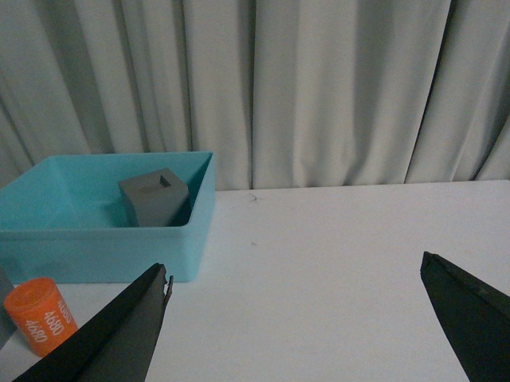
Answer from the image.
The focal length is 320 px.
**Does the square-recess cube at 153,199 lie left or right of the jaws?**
left

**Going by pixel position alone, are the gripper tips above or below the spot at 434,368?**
above

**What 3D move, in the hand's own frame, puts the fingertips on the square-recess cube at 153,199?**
16.3 cm left, 17.5 cm down, 33.4 cm forward

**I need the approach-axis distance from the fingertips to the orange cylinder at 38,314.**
14.1 cm

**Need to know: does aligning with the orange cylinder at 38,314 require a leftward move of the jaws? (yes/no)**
yes

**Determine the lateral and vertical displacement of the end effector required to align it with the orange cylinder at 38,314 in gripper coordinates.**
23.1 cm left, 19.8 cm down

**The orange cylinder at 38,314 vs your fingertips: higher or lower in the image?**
lower

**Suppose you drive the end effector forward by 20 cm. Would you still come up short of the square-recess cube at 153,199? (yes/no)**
yes

